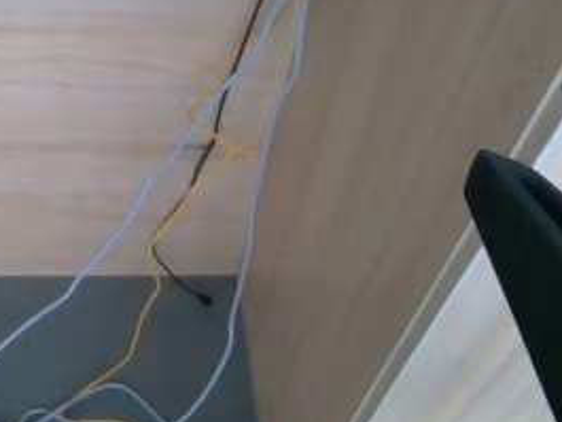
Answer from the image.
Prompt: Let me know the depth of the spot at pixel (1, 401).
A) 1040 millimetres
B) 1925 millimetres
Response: A

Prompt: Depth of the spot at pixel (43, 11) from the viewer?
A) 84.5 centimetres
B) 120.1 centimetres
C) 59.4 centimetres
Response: A

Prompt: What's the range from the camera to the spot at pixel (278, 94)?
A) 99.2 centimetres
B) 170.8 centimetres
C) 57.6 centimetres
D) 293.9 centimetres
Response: A

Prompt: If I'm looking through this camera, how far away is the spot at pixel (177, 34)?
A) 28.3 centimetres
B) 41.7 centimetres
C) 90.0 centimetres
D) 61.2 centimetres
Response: C

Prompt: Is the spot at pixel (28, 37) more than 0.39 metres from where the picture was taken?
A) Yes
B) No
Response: A

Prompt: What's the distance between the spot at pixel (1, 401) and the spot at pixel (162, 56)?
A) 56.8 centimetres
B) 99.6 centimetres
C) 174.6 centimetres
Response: A

